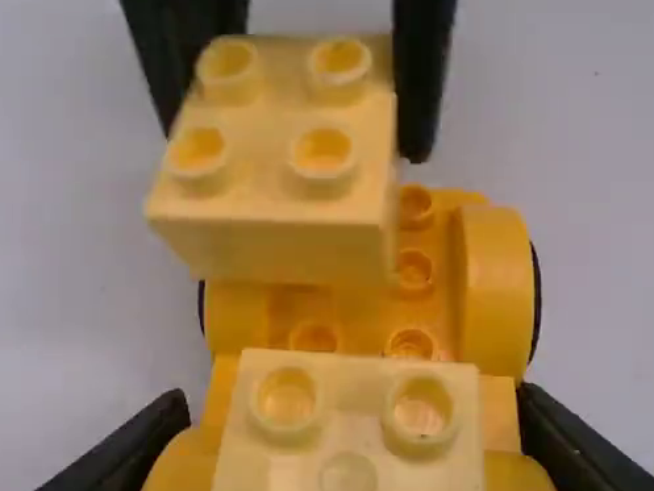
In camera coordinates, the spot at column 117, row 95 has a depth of 0.164 m.
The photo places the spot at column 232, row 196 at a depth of 0.066 m.
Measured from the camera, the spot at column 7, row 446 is 0.104 m away.
